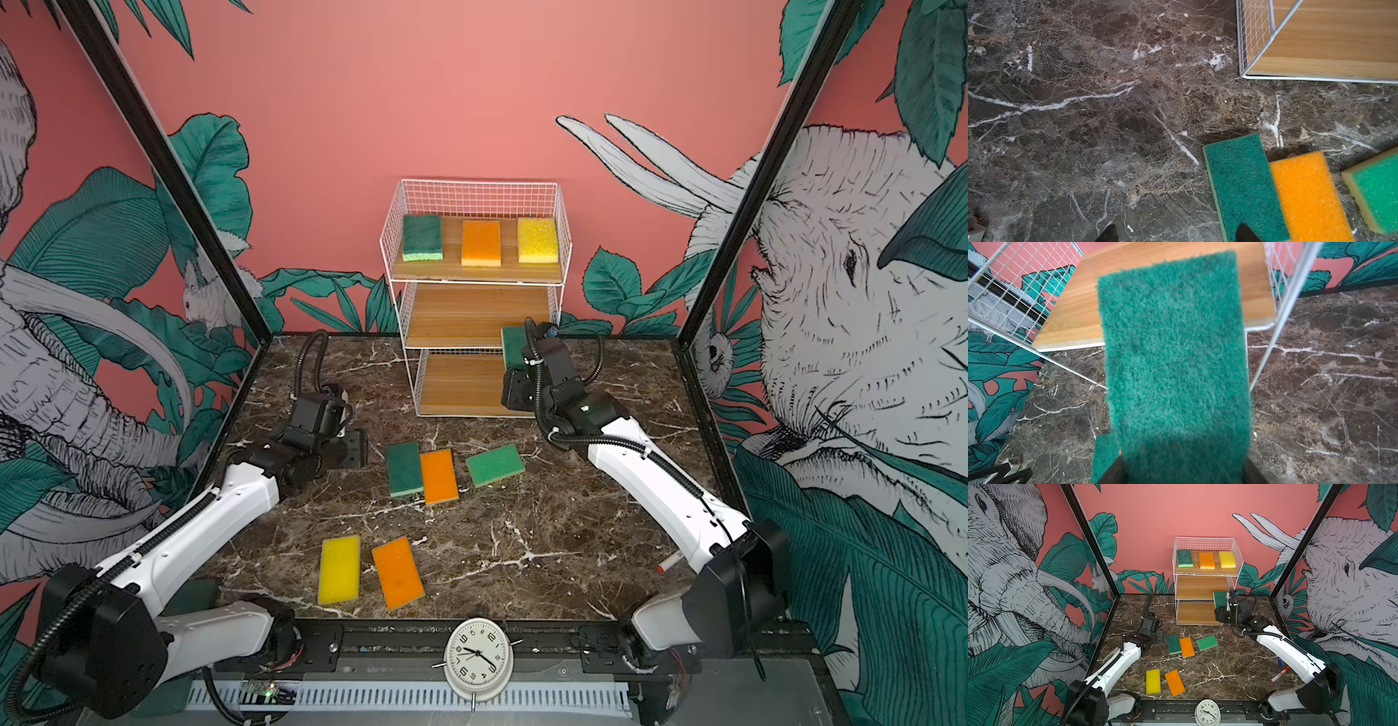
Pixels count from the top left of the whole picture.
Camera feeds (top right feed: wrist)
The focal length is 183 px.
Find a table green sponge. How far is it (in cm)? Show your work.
Pixel: (1244, 189)
Edges: (1214, 202), (1275, 185)
Span in pixels = √((1275 − 1214)² + (202 − 185)²) = 63 px
Physical span ≈ 7.4 cm
Distance from the camera = focal length × physical span ÷ span in pixels = 183 × 7.4 ÷ 63 = 21.5 cm
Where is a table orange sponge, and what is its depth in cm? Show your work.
Pixel: (1313, 214)
Edges: (1285, 221), (1342, 204)
Span in pixels = √((1342 − 1285)² + (221 − 204)²) = 59 px
Physical span ≈ 7.0 cm
Distance from the camera = focal length × physical span ÷ span in pixels = 183 × 7.0 ÷ 59 = 21.7 cm
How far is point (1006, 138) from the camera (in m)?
0.236
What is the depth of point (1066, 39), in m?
0.269
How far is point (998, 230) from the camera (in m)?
0.213
